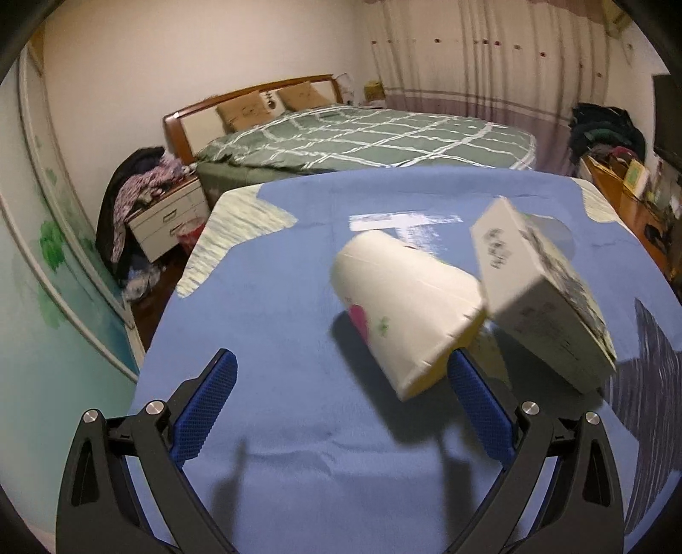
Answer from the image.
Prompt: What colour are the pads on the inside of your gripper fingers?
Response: Dark blue

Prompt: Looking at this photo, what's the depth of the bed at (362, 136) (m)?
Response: around 1.30 metres

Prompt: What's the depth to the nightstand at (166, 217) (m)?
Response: around 1.45 metres

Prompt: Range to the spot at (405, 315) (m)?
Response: around 0.11 metres

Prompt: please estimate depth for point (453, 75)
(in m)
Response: around 1.97 metres

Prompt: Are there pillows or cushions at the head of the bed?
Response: Yes, there are brown cushions by the headboard.

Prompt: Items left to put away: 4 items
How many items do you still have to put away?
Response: 4 items

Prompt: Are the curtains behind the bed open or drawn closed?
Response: The curtains are drawn closed.

